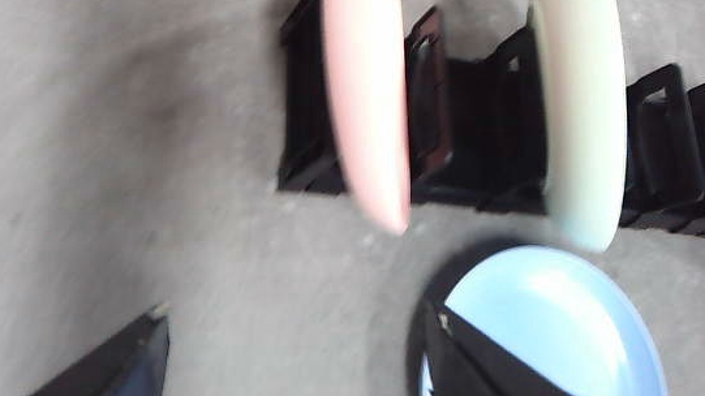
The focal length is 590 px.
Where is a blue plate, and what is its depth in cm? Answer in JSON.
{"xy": [544, 302], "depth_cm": 42.1}
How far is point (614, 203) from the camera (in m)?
0.313
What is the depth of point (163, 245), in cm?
35.0
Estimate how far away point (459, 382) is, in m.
0.099
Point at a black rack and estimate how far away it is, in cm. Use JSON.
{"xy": [474, 112], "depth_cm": 44.3}
